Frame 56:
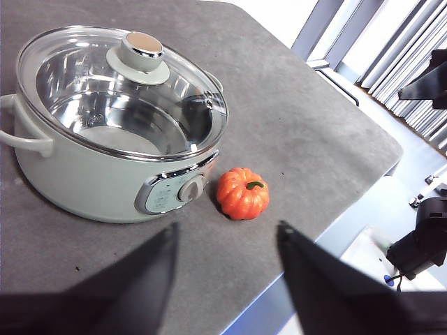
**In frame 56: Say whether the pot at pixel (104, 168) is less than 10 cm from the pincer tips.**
no

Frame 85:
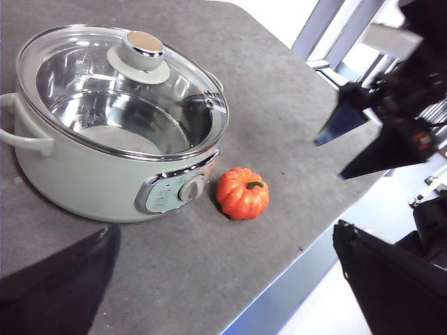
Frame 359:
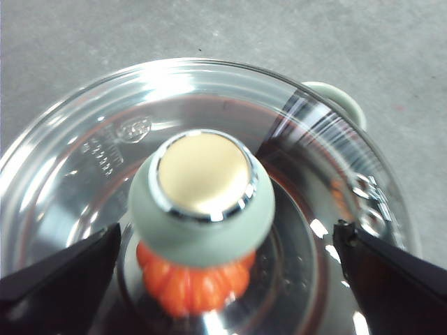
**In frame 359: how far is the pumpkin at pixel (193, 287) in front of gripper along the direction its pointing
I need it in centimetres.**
5.1

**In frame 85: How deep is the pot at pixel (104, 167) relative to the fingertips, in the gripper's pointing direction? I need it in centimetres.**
18.0

